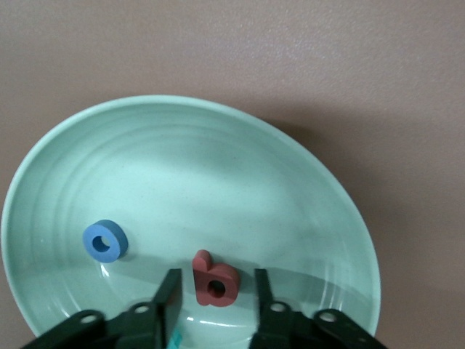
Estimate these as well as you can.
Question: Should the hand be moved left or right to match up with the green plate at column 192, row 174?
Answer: I'm going with left.

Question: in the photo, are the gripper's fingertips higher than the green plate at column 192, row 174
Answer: No.

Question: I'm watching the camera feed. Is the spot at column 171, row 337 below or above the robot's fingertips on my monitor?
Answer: The spot at column 171, row 337 appears below the robot's fingertips in the image.

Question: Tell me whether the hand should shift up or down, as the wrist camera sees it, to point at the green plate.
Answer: Looks like up.

